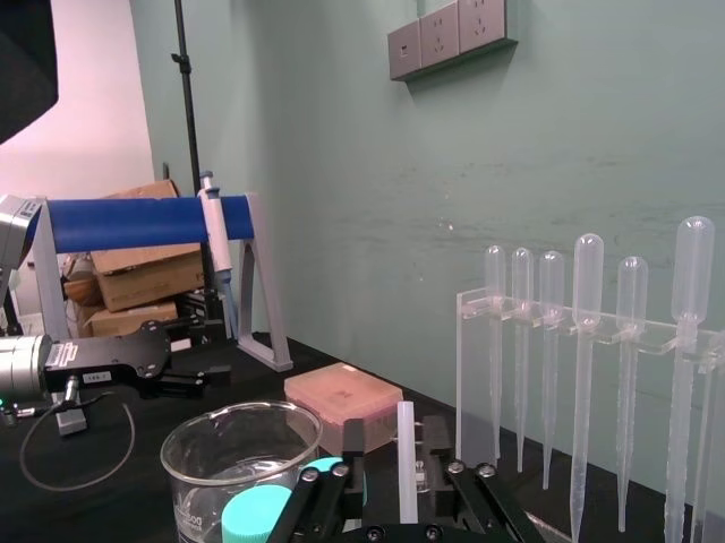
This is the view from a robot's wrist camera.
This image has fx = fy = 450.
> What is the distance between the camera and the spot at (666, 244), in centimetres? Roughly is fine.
57
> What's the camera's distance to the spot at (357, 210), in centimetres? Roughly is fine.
106
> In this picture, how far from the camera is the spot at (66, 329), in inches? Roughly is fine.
21
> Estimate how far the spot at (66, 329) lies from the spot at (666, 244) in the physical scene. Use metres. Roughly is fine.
0.75
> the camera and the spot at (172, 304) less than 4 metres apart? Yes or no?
yes
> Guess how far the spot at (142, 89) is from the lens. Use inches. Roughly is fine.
91
